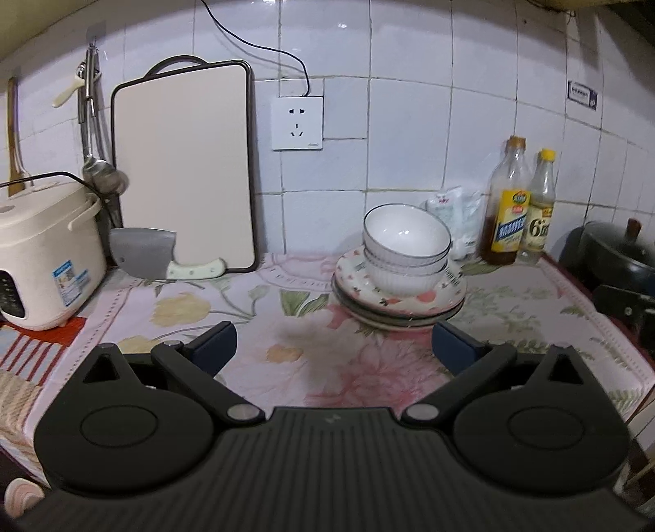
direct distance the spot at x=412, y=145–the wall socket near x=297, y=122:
20.8 cm
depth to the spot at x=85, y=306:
41.5 cm
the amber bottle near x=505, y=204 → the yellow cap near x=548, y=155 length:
15.7 cm
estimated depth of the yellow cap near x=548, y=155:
48.7 cm
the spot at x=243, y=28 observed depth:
40.2 cm
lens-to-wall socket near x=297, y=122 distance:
48.4 cm
